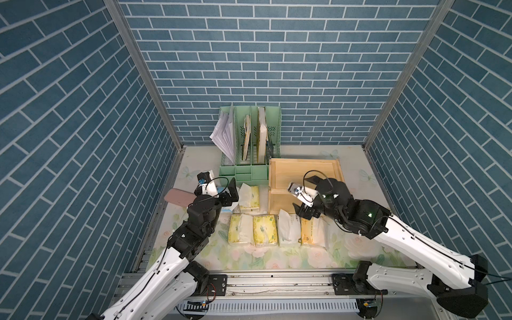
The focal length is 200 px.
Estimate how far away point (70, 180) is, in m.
0.563
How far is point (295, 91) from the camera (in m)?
0.993
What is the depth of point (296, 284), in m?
0.767
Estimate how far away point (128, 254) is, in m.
0.809
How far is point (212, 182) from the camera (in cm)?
61.8
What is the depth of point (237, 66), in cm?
89.3
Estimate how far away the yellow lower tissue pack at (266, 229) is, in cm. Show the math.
Real span ≈ 10.3 cm
Edges: (254, 229), (277, 229)
Apparent span = 277 − 254 = 23 px
Distance from the camera = focal length × real span / apparent span = 200 × 10.3 / 23 = 89.6 cm
